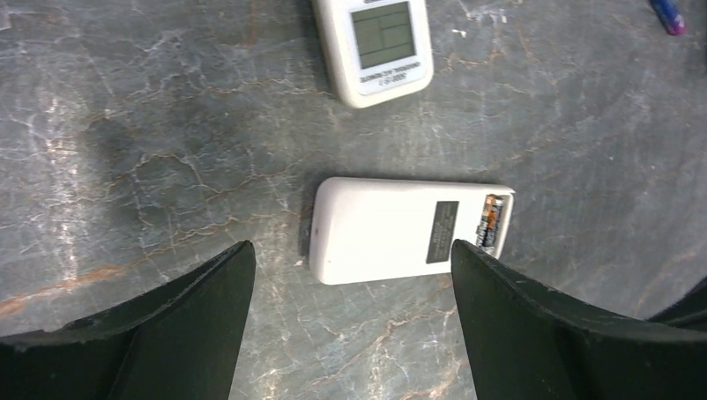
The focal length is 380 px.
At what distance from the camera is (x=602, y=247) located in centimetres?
33.6

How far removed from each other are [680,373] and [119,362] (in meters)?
0.082

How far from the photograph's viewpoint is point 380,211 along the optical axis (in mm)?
191

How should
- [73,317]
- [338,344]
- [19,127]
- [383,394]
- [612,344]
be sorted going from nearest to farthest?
[612,344]
[19,127]
[73,317]
[338,344]
[383,394]

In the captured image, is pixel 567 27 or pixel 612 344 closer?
pixel 612 344

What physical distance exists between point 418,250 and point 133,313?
5.99 inches

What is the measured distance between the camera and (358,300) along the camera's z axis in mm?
222

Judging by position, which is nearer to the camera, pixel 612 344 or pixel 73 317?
pixel 612 344

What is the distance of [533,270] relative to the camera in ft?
0.973

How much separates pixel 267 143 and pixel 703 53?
39.3cm

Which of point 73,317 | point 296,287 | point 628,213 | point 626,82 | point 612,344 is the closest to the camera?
point 612,344

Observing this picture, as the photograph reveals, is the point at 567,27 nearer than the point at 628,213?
Yes

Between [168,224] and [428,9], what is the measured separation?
0.533 feet

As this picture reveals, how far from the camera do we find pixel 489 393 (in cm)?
10.6

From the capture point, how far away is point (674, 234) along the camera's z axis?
399 mm

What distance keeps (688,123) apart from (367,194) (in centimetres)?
35.5

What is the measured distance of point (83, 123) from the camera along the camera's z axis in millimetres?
141

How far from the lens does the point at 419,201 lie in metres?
0.201

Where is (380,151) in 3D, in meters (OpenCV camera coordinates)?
(0.014, -0.026, 0.203)

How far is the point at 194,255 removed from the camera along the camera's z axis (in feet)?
0.564

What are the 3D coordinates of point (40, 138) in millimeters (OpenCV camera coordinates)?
(-112, -22, 136)

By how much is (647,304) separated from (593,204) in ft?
0.645

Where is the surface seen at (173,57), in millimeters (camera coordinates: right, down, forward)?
(-70, -55, 148)
